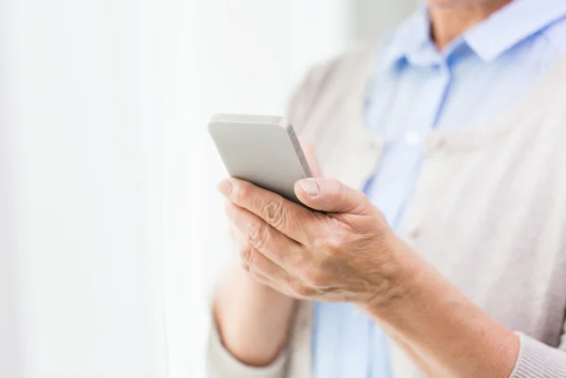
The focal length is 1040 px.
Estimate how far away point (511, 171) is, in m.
0.895
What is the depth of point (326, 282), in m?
0.787
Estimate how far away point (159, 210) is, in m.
0.891
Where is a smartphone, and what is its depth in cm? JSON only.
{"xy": [260, 151], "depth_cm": 76.0}
